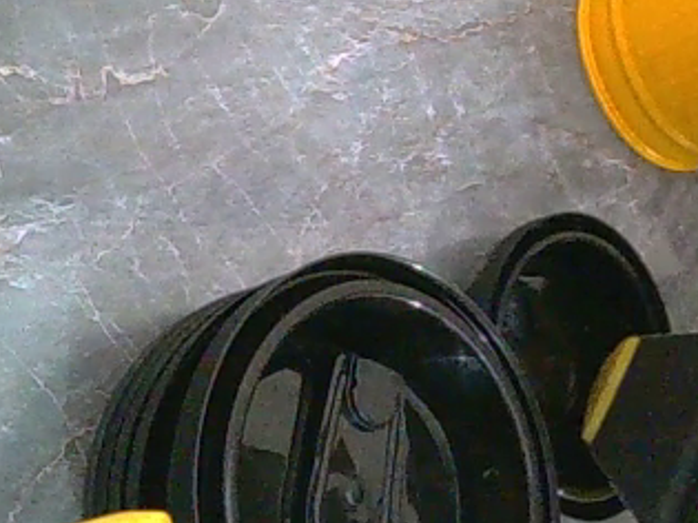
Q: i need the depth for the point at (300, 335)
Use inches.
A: Approx. 6.5 inches
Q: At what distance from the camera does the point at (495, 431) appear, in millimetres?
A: Approx. 190 millimetres
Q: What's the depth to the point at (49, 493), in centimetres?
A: Approx. 19.5 centimetres
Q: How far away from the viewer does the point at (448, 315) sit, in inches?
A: Approx. 7.2 inches
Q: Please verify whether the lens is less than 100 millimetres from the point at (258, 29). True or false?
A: False
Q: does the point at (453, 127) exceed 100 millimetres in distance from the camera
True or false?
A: True
